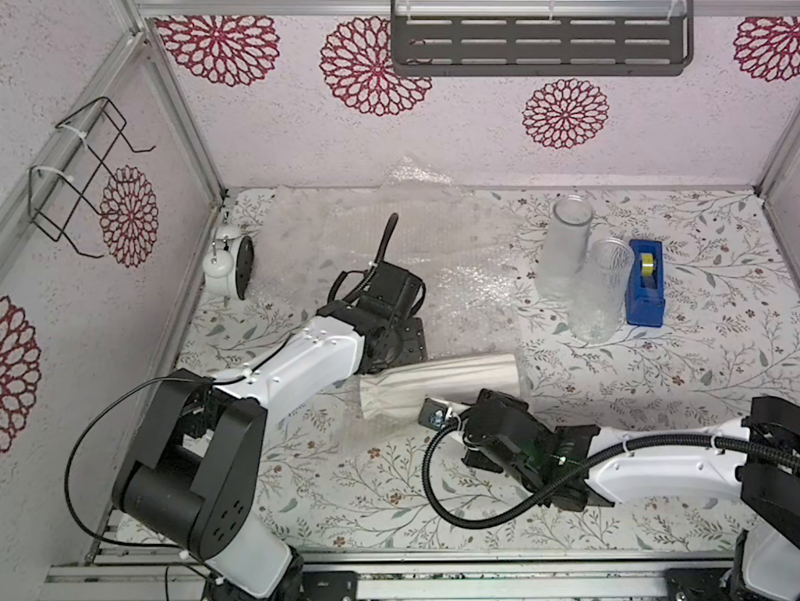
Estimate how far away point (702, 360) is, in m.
0.985
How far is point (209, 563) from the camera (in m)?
0.523
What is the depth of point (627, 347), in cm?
100.2
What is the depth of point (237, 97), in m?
1.104
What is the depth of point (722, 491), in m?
0.509
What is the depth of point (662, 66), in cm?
95.2
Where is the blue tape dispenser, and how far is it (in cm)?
(645, 302), 98.1 cm
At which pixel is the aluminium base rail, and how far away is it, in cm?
(83, 595), 76.8 cm
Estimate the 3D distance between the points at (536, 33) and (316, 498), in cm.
79.9
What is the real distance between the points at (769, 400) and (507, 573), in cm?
47.3
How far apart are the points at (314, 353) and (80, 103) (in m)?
0.567
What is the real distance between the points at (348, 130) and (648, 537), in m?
0.876
